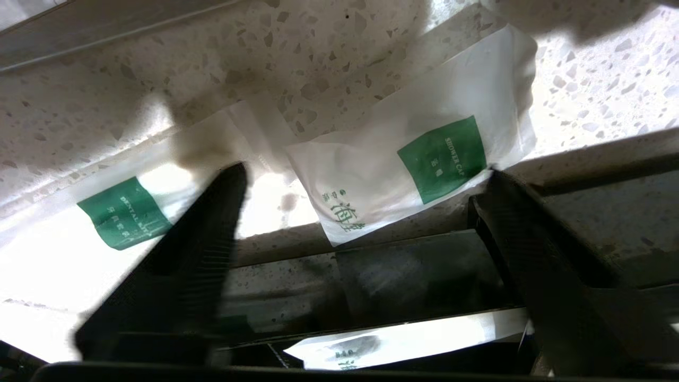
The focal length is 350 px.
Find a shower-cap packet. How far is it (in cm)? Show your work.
Pixel: (424, 154)
Endpoints: (312, 204), (531, 83)
Size in pixels = √((531 - 312)² + (204 - 83)²) = 250 px
Actual size ≈ 8.9 cm
Depth = focal length · actual size / size in pixels = 350 · 8.9 / 250 = 12.5 cm
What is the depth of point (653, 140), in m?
0.15
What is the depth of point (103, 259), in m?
0.17
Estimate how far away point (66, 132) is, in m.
0.12
